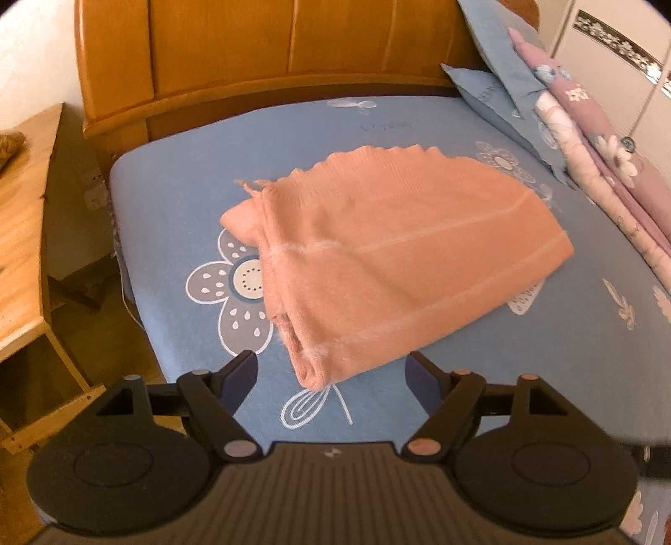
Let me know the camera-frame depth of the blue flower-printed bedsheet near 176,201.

Roughly 0.326 meters.

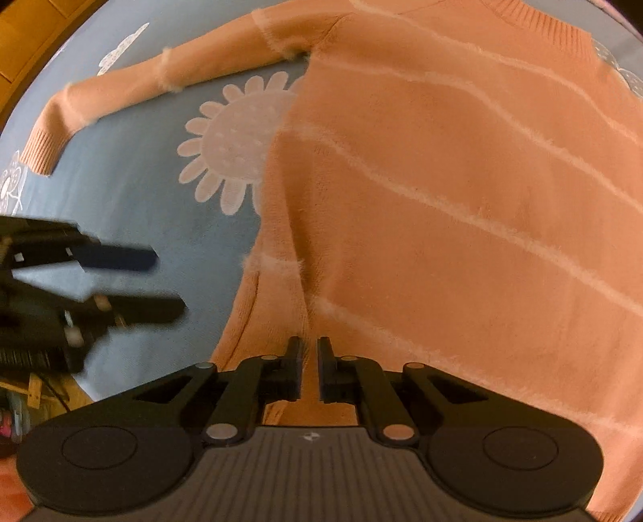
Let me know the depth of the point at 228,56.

Roughly 0.228 meters.

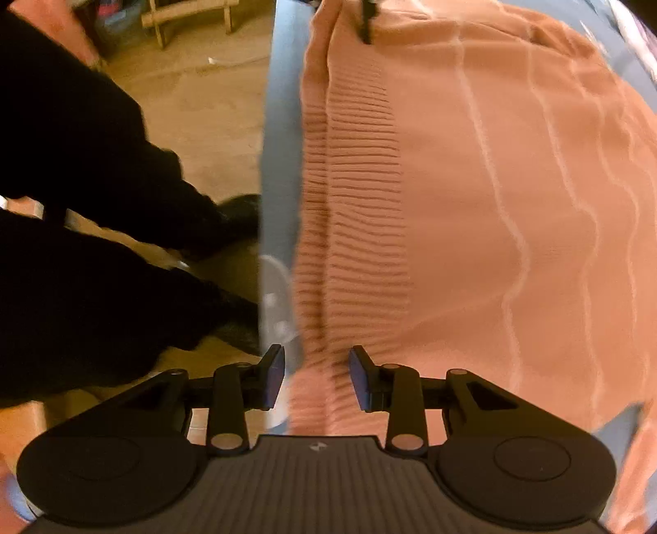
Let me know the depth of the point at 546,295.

Roughly 0.182 meters.

